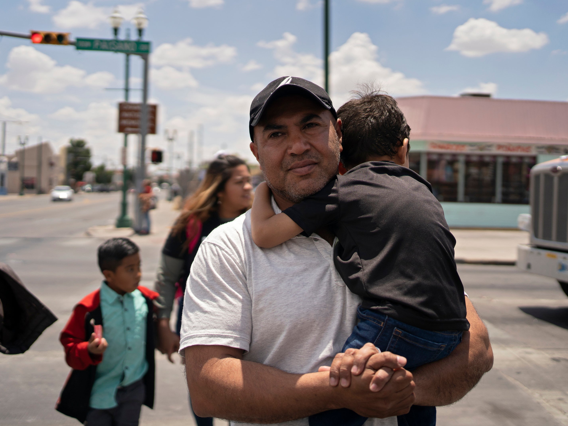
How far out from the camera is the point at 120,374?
118 inches

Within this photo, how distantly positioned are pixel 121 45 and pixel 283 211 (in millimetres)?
15686

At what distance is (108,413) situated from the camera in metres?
2.95

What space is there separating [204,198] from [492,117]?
71.2 ft

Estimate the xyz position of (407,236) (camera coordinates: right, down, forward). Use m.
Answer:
(0.37, 0.07, 1.51)

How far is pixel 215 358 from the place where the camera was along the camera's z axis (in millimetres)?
1483

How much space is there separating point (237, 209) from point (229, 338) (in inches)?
80.5

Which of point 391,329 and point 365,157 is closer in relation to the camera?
point 391,329

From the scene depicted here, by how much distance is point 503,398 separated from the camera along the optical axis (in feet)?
15.1

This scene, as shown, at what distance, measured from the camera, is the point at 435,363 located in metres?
1.58

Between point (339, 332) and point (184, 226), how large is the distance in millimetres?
1996

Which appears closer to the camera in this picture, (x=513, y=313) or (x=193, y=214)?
(x=193, y=214)

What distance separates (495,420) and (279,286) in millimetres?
3514

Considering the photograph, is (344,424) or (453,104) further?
(453,104)

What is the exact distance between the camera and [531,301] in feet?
28.2

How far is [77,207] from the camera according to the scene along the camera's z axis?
133ft

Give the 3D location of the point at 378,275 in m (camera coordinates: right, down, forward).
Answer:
(0.28, 0.19, 1.50)

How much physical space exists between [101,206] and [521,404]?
4277 cm

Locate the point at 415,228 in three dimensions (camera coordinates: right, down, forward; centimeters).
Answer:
(40, 5, 152)

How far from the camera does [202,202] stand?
338 cm

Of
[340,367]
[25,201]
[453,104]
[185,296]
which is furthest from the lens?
[25,201]

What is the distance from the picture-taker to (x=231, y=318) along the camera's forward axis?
4.93 feet

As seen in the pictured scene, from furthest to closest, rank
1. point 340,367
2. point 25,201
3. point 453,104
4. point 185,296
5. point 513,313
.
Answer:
point 25,201 → point 453,104 → point 513,313 → point 185,296 → point 340,367
